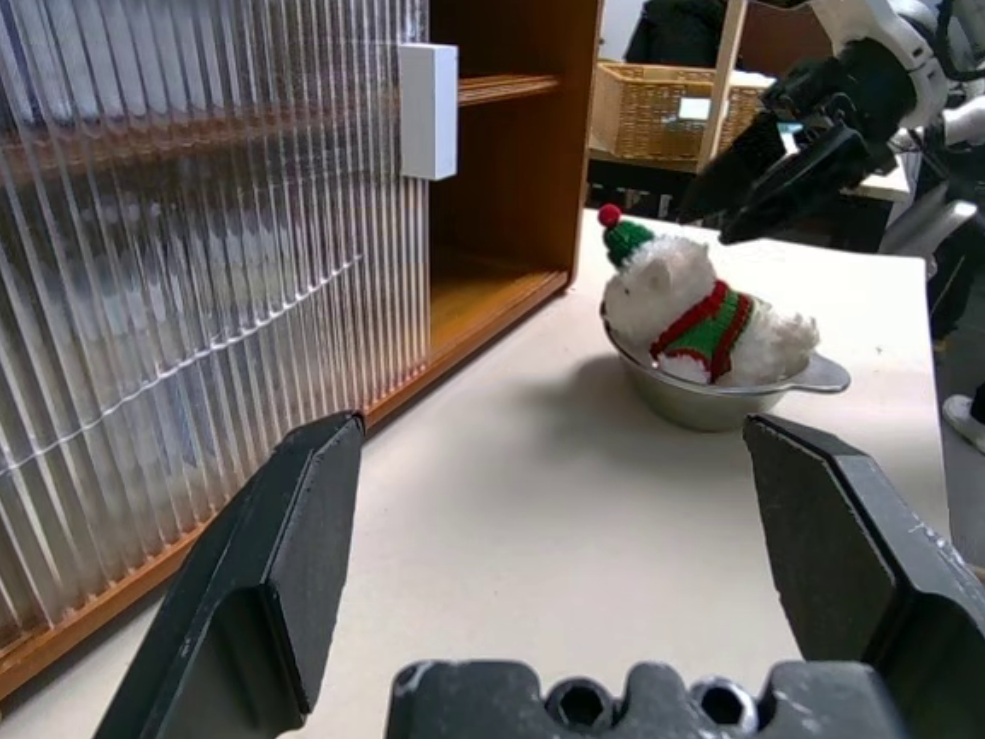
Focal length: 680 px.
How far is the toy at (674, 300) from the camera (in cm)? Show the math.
Real size ~ 12.1 cm
Edges: (610, 255), (786, 378)
Apparent size = sqrt((786 - 610)**2 + (378 - 255)**2) = 215 px
Depth = focal length * real size / apparent size = 680 * 12.1 / 215 = 38.3 cm
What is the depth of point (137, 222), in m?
0.22
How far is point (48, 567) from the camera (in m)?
0.22
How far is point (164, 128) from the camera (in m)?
0.22
